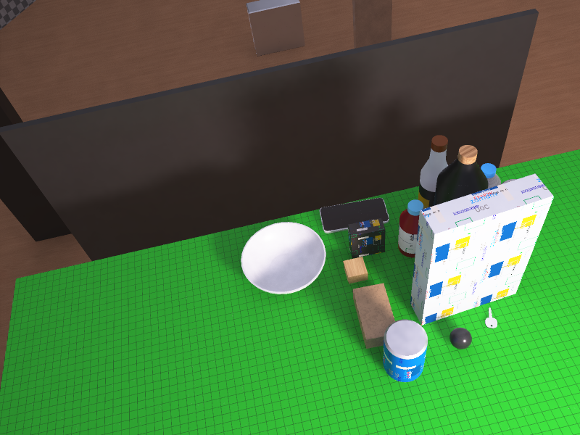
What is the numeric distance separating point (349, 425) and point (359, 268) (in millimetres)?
311

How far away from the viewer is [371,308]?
3.490 feet

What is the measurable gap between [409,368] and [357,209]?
1.363 ft

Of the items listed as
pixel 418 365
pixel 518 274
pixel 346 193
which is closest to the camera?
pixel 418 365

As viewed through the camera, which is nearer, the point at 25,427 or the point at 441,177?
the point at 441,177

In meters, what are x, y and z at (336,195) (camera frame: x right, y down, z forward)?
(0.153, -0.072, 1.802)

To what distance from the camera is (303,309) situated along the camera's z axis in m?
1.125

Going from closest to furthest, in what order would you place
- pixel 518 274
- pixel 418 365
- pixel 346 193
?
pixel 418 365 → pixel 518 274 → pixel 346 193

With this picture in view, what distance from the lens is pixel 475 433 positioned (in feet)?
3.083

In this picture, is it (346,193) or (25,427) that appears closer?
(25,427)

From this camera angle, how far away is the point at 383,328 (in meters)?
1.035

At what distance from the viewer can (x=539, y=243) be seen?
1154mm

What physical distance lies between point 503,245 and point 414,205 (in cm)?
20.4

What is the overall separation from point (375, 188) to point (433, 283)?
34.76 inches

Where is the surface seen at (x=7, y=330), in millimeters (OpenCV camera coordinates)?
(-1036, 414, 2027)

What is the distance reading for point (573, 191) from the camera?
1.227 meters

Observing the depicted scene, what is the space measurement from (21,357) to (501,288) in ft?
3.184

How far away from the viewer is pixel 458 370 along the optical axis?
1.011 meters

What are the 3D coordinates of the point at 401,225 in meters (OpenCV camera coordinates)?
(0.224, 0.015, 1.111)

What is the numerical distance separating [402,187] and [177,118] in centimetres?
79.2

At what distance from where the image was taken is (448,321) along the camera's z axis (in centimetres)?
107.1

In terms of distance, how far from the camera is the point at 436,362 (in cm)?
102.4
